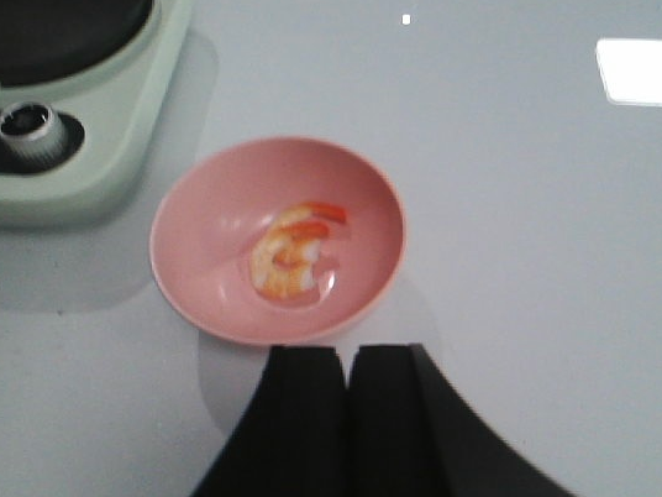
Roughly how far is the spot at pixel column 351, row 208 from the spot at pixel column 468, row 108 in the actual scene (centimeters)? That's roughly 14.6 cm.
Roughly how far is the spot at pixel column 593, row 242 from the spot at pixel column 410, row 460 in the actual scene (centimeters)? That's roughly 33.6 cm.
Roughly how far is the spot at pixel column 178, row 155 from the spot at pixel column 253, row 251 in the actual scene (centimeters)? That's roughly 11.2 cm.
